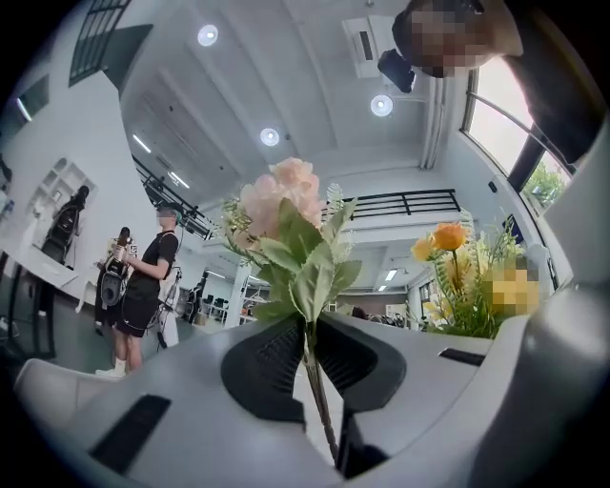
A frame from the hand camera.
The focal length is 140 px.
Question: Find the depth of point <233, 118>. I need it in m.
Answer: 3.47 m

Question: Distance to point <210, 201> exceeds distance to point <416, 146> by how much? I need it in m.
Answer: 2.53 m

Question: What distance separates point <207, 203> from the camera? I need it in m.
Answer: 5.85 m

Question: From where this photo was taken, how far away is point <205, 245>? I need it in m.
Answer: 4.11 m

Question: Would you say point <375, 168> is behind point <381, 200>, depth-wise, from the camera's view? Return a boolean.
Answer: True

